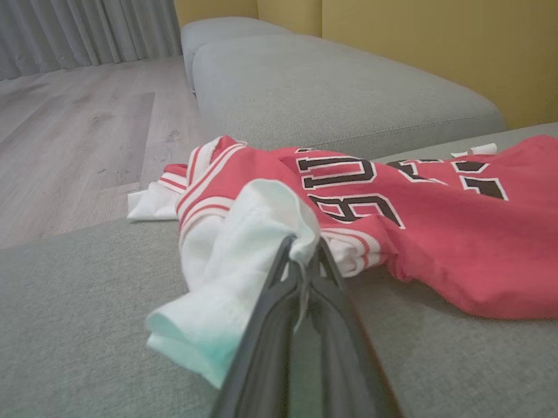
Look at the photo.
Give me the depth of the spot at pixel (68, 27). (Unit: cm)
267.5 cm
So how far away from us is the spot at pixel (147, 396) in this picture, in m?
0.127 m
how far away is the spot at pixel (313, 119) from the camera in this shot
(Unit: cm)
46.9 cm
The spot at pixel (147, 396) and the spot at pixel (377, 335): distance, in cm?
11.1 cm
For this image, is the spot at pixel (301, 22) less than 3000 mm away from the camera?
Yes
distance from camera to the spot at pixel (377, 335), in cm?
13.6 cm
